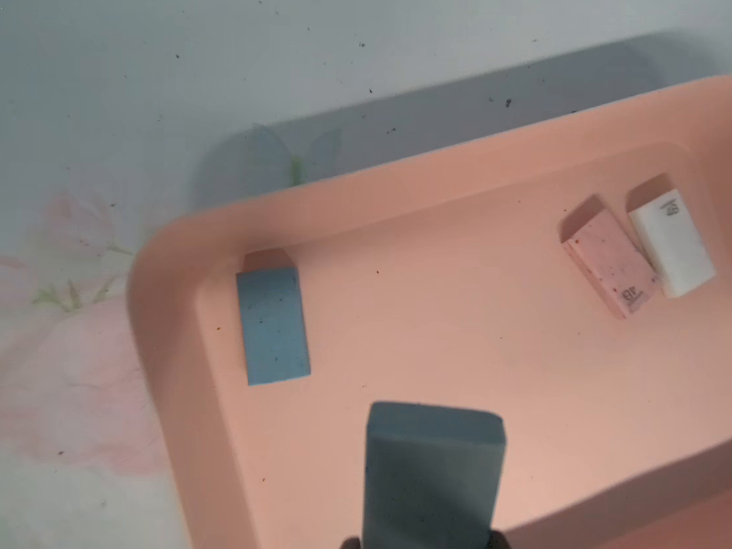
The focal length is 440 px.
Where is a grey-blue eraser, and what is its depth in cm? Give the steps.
Position in the image: (434, 448)
Edge pixels: (364, 507), (492, 513)
Size in pixels = sqrt((492 - 364)**2 + (513 - 507)**2) = 128 px
True size ~ 2.4 cm
Depth = focal length * true size / size in pixels = 440 * 2.4 / 128 = 8.2 cm
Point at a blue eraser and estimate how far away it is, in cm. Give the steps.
Position in the image: (273, 320)
Edge pixels: (242, 329), (303, 322)
Size in pixels = sqrt((303 - 242)**2 + (329 - 322)**2) = 61 px
True size ~ 2.5 cm
Depth = focal length * true size / size in pixels = 440 * 2.5 / 61 = 18.0 cm
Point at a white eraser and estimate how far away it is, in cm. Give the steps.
Position in the image: (666, 230)
Edge pixels: (652, 200), (694, 288)
Size in pixels = sqrt((694 - 652)**2 + (288 - 200)**2) = 98 px
True size ~ 4.5 cm
Depth = focal length * true size / size in pixels = 440 * 4.5 / 98 = 20.2 cm
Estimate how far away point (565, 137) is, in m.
0.198
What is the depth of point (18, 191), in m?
0.184
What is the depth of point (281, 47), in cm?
20.3
